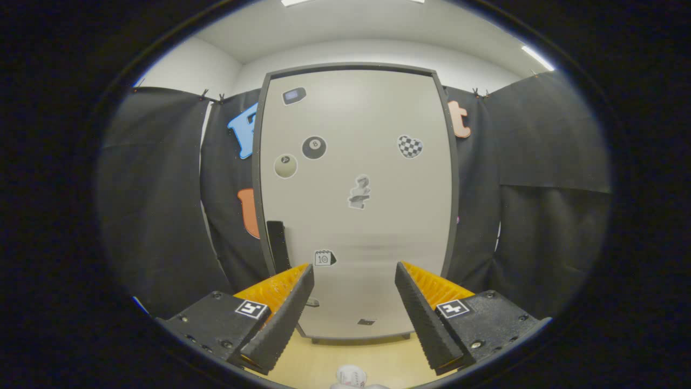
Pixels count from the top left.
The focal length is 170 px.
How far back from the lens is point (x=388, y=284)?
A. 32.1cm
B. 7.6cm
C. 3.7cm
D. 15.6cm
A. 32.1cm
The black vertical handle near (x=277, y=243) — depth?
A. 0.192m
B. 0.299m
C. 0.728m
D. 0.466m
B. 0.299m
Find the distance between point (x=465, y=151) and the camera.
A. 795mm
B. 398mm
A. 795mm
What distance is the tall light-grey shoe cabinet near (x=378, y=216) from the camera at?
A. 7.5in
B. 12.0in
B. 12.0in
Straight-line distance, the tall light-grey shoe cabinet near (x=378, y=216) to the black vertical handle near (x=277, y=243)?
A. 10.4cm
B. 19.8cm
B. 19.8cm
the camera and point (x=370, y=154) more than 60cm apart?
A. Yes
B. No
B. No
